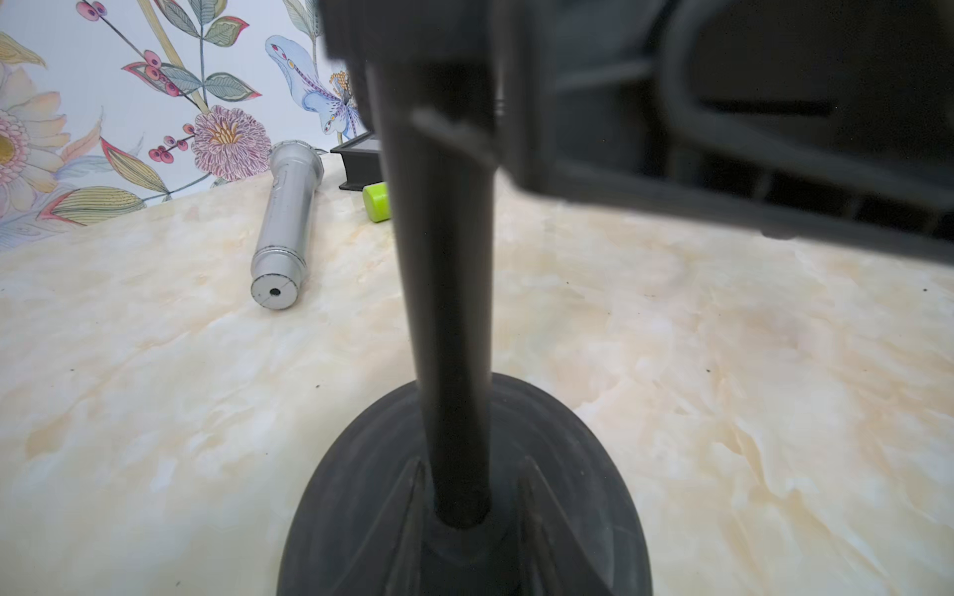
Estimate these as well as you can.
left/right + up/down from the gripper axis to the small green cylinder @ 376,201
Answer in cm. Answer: left: 8.3 cm, up: 2.1 cm
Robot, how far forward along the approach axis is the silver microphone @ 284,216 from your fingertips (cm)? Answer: ~18.2 cm
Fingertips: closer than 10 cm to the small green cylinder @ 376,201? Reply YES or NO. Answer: NO
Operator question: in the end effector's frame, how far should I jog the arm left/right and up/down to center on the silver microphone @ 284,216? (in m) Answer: left: 0.139 m, up: 0.022 m
